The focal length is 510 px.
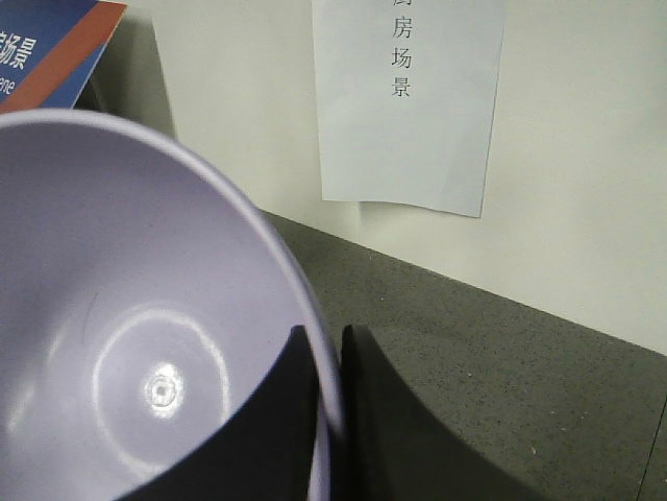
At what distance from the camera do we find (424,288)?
69.8 cm

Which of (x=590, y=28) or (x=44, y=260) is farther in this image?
(x=590, y=28)

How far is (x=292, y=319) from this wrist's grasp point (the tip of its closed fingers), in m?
0.02

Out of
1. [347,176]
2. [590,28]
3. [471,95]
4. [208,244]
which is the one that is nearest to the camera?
[208,244]

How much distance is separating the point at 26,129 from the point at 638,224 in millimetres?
548

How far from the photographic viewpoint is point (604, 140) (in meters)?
0.50

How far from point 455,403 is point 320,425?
48.5cm

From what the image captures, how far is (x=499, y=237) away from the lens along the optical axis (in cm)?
63.0

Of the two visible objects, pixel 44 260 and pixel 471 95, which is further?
pixel 471 95

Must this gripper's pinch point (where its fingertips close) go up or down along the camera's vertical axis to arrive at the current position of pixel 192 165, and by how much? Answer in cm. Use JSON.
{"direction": "up", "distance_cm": 4.5}

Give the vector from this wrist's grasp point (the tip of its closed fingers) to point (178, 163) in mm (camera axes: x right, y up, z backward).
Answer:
(-37, 47, -3)

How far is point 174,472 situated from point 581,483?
19.71 inches

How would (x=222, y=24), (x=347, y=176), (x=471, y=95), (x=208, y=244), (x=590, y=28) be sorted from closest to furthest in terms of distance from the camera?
(x=208, y=244)
(x=590, y=28)
(x=471, y=95)
(x=347, y=176)
(x=222, y=24)

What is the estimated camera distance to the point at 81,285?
0.524 ft

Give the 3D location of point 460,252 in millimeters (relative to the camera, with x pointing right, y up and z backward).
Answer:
(164, -22, -681)

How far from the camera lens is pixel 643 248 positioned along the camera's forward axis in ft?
1.74

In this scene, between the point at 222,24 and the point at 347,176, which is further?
the point at 222,24

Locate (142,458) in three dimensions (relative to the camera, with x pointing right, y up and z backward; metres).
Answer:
(-0.057, -0.066, -0.155)

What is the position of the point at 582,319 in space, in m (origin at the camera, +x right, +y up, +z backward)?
(0.290, -0.100, -0.617)

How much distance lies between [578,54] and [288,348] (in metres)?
0.48

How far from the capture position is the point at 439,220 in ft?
2.21

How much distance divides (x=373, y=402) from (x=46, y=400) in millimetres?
121

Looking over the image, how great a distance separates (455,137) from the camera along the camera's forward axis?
586 mm

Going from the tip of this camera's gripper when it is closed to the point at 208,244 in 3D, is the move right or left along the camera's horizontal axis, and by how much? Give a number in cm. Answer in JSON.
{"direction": "left", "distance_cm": 3.6}

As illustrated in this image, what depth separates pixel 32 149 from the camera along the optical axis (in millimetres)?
125

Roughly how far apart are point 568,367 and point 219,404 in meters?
0.51

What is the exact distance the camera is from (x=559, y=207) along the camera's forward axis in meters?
0.56
